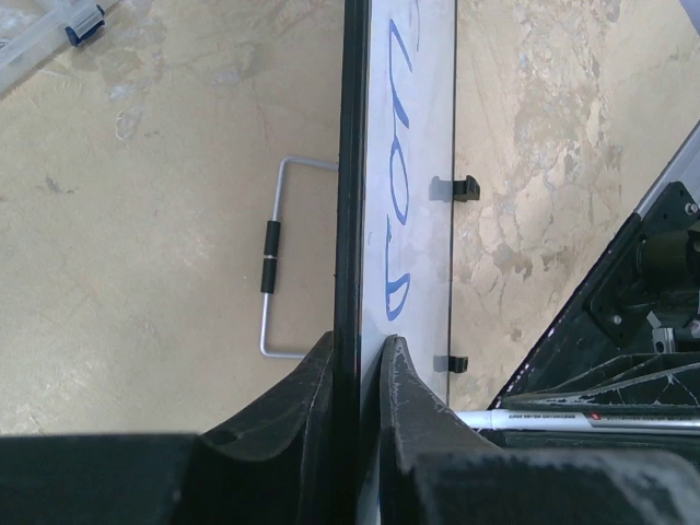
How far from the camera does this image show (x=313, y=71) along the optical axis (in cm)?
37.8

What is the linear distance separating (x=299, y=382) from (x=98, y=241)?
0.910 ft

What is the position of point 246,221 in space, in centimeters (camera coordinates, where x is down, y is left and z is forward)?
(-3.0, 7.6, 35.7)

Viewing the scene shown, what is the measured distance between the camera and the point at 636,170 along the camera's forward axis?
49.4 cm

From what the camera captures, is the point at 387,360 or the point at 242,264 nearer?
the point at 387,360

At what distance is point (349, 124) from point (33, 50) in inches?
11.97

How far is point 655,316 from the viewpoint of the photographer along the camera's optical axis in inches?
18.96

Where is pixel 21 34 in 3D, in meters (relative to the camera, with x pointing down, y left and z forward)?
(-0.144, 0.206, 0.312)

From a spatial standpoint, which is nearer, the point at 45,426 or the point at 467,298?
the point at 45,426

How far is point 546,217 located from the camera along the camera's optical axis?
0.451 meters

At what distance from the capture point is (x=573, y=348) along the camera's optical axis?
45.3 centimetres

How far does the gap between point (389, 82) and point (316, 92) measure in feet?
0.854

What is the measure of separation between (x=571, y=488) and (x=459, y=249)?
1.298ft

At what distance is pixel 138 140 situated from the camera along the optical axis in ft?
1.102

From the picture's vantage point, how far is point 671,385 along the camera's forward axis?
0.593ft

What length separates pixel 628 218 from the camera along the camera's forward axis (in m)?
0.491

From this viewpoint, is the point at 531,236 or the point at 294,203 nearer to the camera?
the point at 294,203
